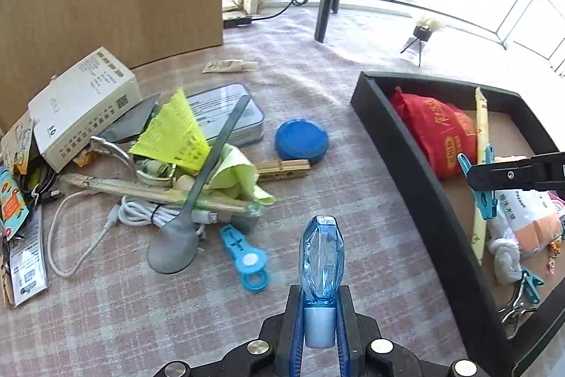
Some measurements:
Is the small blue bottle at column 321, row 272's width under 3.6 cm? Yes
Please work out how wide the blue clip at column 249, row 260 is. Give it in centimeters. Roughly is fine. Best guess: 2 cm.
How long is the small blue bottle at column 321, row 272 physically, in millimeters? Roughly 56 mm.
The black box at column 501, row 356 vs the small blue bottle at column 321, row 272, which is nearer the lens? The closer one is the small blue bottle.
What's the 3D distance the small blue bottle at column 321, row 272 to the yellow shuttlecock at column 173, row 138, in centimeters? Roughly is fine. approx 14 cm
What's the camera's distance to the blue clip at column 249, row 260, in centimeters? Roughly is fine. It's roughly 17 cm from the lens.
